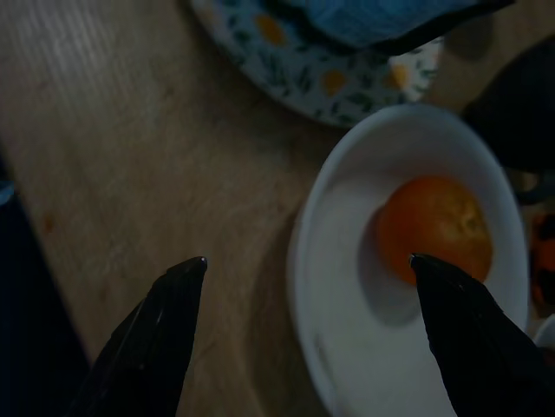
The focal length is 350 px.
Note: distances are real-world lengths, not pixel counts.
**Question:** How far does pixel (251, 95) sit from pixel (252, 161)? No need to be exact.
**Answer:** About 4 cm

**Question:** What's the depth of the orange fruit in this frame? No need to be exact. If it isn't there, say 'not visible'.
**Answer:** About 19 cm

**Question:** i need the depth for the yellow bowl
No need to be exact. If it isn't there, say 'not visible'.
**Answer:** not visible

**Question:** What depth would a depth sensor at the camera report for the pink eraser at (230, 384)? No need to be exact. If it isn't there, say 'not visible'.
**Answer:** not visible

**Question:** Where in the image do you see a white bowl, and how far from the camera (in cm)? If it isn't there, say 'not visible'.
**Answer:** (348, 286), 21 cm

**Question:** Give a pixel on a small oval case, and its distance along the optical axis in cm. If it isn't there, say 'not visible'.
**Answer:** not visible

